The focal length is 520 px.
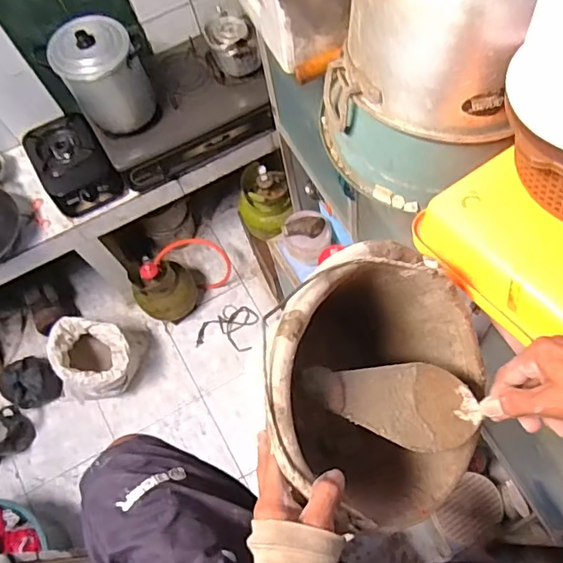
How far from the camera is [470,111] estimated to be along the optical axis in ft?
1.893

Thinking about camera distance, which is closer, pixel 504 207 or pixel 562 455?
pixel 504 207

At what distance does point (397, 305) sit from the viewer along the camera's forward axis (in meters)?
0.534

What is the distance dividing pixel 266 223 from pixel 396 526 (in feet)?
5.452

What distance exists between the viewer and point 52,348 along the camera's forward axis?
2.183m

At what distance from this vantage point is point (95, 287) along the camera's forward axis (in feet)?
8.966

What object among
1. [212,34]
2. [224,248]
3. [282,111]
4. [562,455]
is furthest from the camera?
[224,248]

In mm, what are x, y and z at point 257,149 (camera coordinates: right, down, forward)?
(-71, -504, 2180)

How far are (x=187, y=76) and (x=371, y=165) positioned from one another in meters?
1.579

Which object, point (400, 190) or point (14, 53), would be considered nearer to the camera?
point (400, 190)

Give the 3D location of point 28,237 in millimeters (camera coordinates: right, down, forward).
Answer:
(-899, -139, 2118)

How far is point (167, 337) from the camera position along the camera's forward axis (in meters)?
2.523

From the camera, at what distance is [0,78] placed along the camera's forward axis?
2119 millimetres

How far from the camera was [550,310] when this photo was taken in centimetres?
45.6

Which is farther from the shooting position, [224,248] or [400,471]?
[224,248]

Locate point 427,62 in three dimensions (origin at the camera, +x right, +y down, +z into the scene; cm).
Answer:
(15.6, -22.5, 56.1)

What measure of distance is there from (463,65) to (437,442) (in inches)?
15.33

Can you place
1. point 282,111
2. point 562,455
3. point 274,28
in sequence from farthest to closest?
point 282,111
point 274,28
point 562,455

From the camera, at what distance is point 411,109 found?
1.950 feet

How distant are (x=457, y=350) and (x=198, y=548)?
32.8cm

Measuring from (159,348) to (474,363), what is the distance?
7.042 ft

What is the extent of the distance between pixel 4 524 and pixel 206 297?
1.215 m

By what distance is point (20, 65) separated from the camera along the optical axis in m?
2.100
